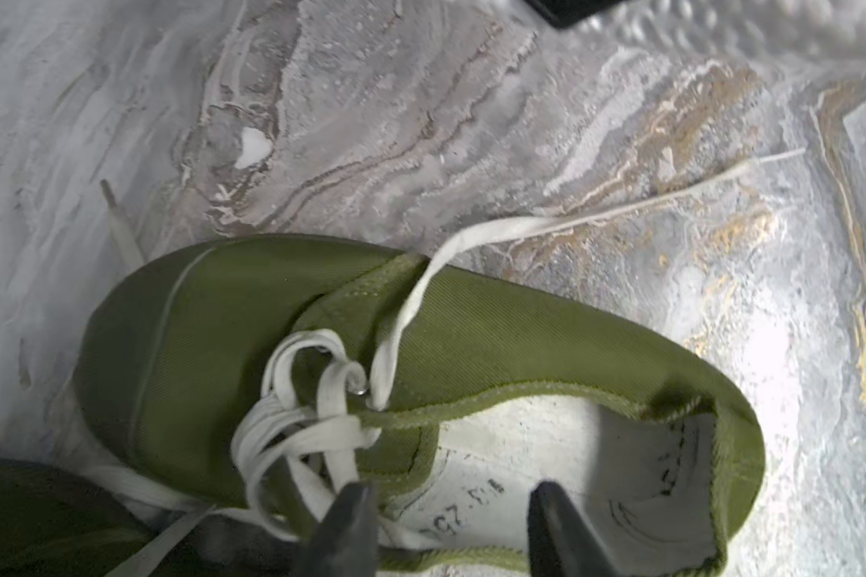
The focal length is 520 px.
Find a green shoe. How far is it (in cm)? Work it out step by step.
Location: (516, 388)
Edges: (126, 463), (719, 372)
Size in the image = sqrt((719 - 126)^2 + (463 - 372)^2) = 600 px
Physical size ≈ 21.5 cm
Distance = focal length * physical size / size in the image = 520 * 21.5 / 600 = 18.6 cm
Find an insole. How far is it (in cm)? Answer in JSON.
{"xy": [485, 485], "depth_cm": 20.3}
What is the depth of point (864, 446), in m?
0.211
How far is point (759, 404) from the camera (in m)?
0.217
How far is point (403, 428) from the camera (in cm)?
17.8
